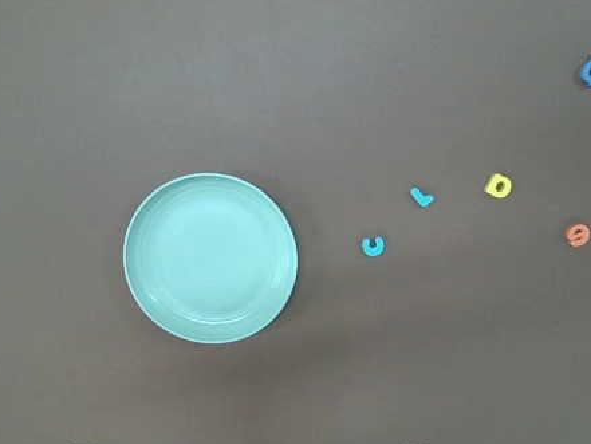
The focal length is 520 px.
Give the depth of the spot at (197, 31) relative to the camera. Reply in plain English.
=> From the lens, the spot at (197, 31) is about 57.7 cm away.
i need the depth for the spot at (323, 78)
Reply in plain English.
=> The spot at (323, 78) has a depth from the camera of 58.7 cm.
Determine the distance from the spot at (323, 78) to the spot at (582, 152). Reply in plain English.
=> The spot at (323, 78) and the spot at (582, 152) sit about 30.7 cm from each other.
